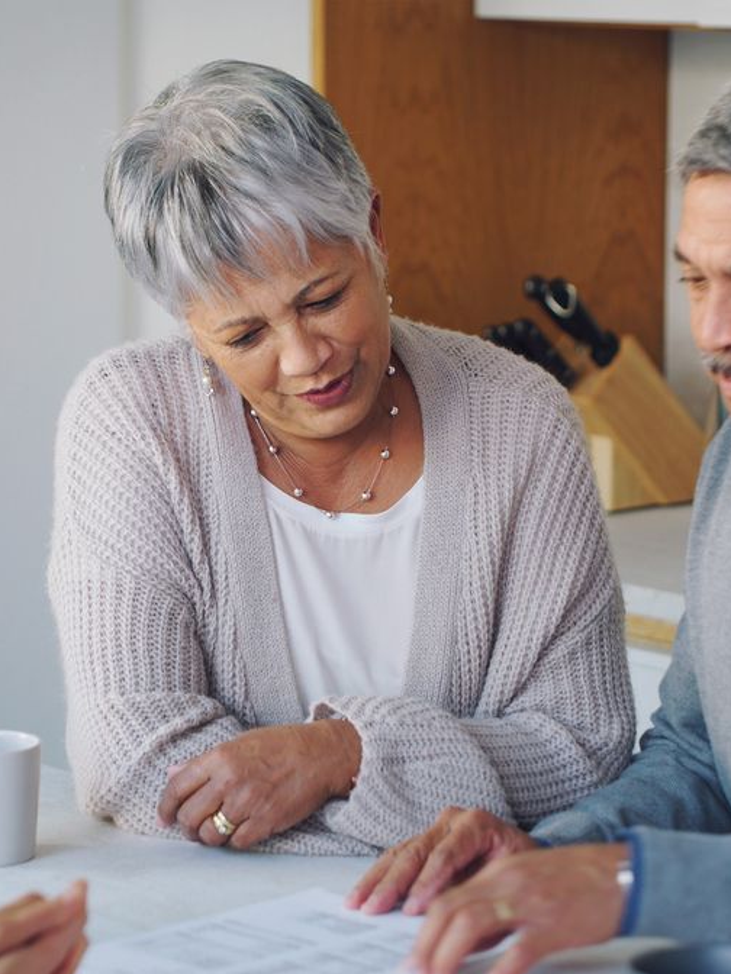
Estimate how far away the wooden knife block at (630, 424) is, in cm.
339.8
